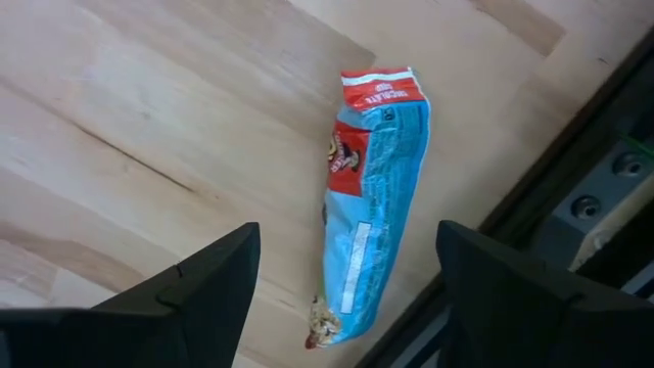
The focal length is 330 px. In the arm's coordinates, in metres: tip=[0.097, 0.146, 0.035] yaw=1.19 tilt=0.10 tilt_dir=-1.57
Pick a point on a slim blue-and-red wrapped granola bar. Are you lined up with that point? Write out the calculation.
Slim blue-and-red wrapped granola bar: at (370, 199)
Where the gripper would land: (356, 205)
Offset right in the image ≈ 0.005 m
Offset up in the image ≈ 0.002 m
Image right, in the arm's axes = (cos(yaw), sin(yaw)) = (cos(1.19), sin(1.19)) = (0.372, 0.928)
Image up, in the arm's axes = (-sin(yaw), cos(yaw)) = (-0.928, 0.372)
Move = offset right * image right + offset up * image up = 0.005 * (0.372, 0.928) + 0.002 * (-0.928, 0.372) = (0.000, 0.005) m
New position = tip + move = (0.097, 0.146) + (0.000, 0.005) = (0.097, 0.151) m
Length of the move = sqrt(0.000^2 + 0.005^2) = 0.005 m
Lined up (within 0.02 m)? 0.005 < 0.02, so yes
